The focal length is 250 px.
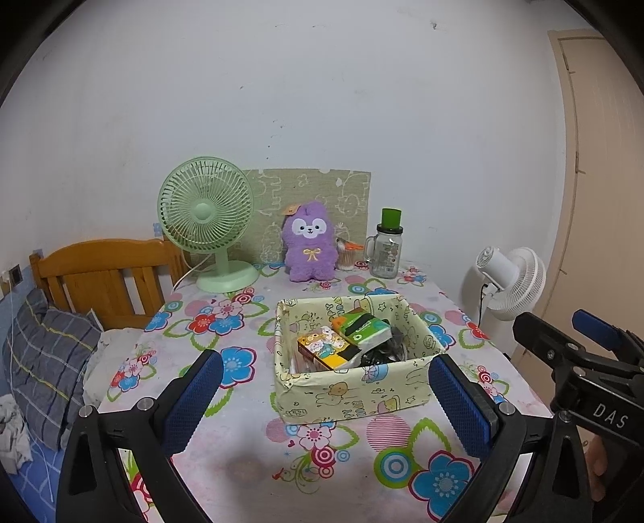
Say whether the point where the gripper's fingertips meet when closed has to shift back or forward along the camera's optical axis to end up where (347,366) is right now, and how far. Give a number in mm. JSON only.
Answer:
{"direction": "forward", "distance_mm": 146}

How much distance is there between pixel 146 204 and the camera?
600 mm

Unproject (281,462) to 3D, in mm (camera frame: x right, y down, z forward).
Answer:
(-49, 204, 221)

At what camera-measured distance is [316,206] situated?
677mm

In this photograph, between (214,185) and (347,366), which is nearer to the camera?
(347,366)

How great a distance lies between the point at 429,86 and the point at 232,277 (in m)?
0.843

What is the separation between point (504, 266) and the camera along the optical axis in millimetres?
675

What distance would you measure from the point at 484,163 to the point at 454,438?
0.886m

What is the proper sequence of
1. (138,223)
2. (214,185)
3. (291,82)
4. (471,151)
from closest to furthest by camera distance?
(214,185)
(291,82)
(138,223)
(471,151)

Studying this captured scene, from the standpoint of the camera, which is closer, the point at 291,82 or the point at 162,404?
the point at 162,404

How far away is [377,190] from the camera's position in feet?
2.307

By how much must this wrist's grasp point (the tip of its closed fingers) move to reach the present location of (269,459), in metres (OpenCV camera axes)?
(-0.063, 0.168, 0.093)

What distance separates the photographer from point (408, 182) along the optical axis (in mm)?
701

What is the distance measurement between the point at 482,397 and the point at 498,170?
1003 millimetres

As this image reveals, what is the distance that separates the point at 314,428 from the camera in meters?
0.268

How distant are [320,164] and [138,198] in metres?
0.580

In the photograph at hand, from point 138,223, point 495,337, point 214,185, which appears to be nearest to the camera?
point 214,185

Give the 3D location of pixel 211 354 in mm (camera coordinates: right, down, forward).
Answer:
(-50, 32, 98)

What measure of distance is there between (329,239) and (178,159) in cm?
51.0

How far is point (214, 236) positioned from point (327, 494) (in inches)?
19.47

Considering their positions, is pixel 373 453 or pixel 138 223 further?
pixel 138 223

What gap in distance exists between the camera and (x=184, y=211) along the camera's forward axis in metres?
0.433

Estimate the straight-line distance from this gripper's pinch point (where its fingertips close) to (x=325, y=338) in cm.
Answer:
19.1

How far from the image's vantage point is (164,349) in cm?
37.0

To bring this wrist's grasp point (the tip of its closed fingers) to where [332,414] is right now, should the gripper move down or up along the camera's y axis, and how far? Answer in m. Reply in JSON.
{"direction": "down", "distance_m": 0.121}

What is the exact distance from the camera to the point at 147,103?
457 millimetres

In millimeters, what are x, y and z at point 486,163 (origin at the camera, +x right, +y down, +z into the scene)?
(595, -434, 692)
